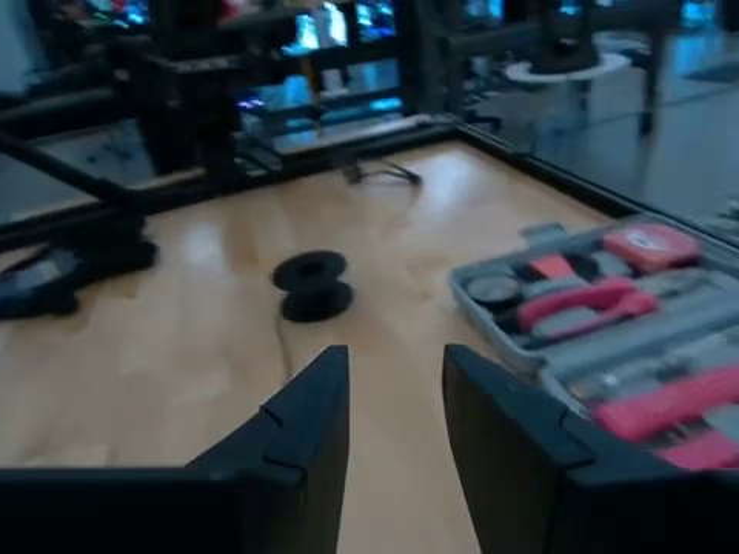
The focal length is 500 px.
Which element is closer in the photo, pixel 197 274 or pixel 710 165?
pixel 197 274

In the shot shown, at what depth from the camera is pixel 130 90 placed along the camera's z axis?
1.639 ft

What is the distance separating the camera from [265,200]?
67.3 centimetres

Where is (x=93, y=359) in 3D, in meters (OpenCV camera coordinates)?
(-0.235, 0.070, 0.412)

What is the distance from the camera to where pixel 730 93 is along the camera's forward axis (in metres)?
3.491

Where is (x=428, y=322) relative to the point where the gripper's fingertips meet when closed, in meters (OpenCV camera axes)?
(0.040, 0.016, 0.286)

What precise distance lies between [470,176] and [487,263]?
26.4cm

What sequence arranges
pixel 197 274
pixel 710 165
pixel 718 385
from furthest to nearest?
pixel 710 165, pixel 197 274, pixel 718 385

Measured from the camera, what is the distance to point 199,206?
2.264 ft

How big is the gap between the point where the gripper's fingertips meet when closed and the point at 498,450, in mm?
37

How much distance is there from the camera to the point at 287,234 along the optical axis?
1.874 ft

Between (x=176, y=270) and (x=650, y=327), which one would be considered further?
(x=176, y=270)

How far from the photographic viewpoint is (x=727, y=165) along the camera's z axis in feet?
8.344

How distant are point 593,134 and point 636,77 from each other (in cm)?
104.7

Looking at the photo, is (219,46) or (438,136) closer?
(219,46)

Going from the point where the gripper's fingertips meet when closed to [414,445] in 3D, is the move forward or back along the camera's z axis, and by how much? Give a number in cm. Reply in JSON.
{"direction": "forward", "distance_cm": 18.5}

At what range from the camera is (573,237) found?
42.8cm

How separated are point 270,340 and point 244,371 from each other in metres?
0.039

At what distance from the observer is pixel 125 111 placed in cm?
99.6

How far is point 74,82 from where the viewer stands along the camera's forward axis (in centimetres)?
102.4

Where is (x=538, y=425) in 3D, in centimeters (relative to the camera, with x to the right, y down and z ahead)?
(2.3, 2.0, 6.9)

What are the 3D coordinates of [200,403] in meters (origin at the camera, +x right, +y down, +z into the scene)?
(-0.120, 0.090, 0.349)

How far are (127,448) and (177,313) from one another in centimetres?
15.9

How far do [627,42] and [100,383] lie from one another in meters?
3.553

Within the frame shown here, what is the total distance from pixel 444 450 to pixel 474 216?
1.036 feet

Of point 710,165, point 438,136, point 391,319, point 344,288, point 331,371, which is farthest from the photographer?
point 710,165

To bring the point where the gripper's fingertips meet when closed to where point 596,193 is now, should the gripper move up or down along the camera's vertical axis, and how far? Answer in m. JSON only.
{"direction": "up", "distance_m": 0.105}
